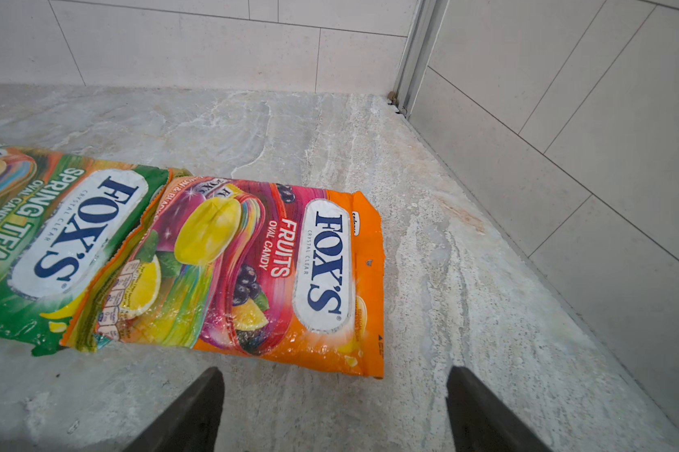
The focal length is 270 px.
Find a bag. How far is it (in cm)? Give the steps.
Pixel: (251, 273)
Endpoints: (222, 352), (238, 179)
Span in pixels = sqrt((238 - 222)^2 + (352 - 179)^2) = 174 px
True span: about 10.9 cm
Distance from the camera = focal length * true span / span in pixels = 270 * 10.9 / 174 = 16.9 cm
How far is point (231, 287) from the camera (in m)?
0.147
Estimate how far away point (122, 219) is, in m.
0.181
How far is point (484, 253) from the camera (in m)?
0.242
